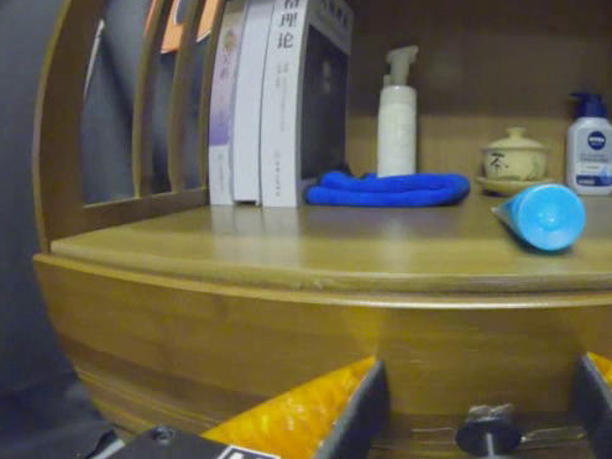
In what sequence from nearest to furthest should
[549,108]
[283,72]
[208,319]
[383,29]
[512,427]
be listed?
[512,427]
[208,319]
[283,72]
[549,108]
[383,29]

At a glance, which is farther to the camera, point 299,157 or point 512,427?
point 299,157

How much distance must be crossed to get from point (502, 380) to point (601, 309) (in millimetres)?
48

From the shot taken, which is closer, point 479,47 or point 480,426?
point 480,426

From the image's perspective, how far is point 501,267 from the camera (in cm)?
13.8

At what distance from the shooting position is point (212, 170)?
1.290ft

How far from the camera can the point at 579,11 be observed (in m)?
0.35

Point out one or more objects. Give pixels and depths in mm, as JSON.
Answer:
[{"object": "blue tube", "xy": [543, 217], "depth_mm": 145}, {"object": "white-and-blue bottle", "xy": [592, 145], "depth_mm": 346}, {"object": "small lidded pot", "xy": [514, 157], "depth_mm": 349}, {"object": "countertop", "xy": [419, 259], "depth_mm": 163}, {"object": "folded blue cloth", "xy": [388, 189], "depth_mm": 342}, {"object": "white pump bottle", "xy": [397, 116], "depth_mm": 418}]

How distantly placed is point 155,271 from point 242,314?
0.184 feet

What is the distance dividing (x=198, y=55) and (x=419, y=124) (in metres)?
0.28

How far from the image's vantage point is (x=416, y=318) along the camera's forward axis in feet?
0.44

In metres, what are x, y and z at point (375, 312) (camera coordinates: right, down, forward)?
(0.023, 0.034, 0.138)

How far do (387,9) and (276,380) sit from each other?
49.5 centimetres

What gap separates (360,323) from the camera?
141 millimetres

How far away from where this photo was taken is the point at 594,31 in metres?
0.34

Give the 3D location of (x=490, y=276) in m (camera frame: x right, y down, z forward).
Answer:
(0.065, 0.020, 0.131)

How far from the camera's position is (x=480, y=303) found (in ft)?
0.41

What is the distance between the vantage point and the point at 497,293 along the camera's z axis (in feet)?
0.42
